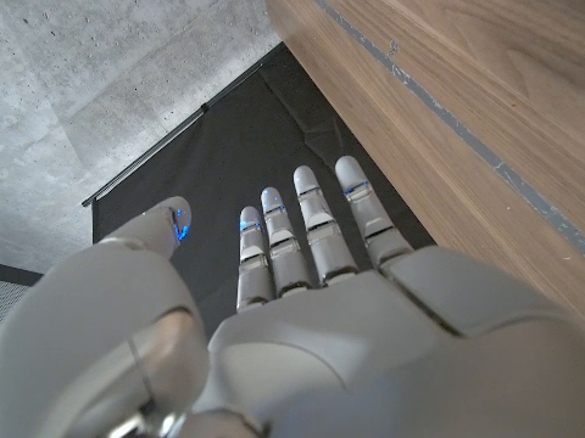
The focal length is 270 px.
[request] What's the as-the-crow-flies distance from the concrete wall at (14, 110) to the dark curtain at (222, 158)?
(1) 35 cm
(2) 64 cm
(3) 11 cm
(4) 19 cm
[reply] (2) 64 cm
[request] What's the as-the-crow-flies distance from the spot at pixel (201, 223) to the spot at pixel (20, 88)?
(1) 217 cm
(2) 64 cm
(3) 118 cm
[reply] (2) 64 cm
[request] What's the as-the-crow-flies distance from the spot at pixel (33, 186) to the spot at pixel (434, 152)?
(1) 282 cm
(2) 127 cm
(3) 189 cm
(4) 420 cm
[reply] (2) 127 cm
